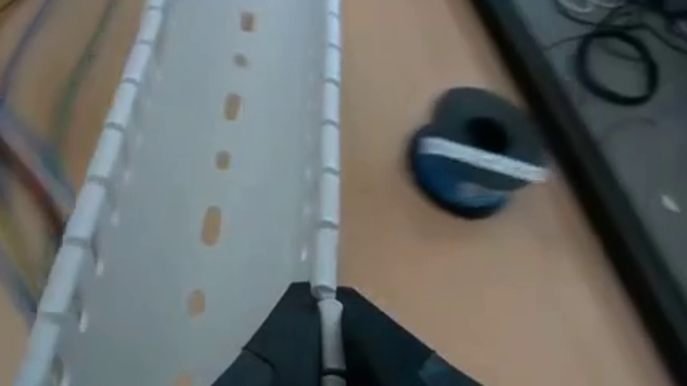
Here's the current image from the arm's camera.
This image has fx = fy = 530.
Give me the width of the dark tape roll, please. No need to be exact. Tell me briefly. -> My estimate is 74 millimeters.
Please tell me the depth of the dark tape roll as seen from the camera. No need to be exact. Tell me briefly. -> 273 millimeters or so.
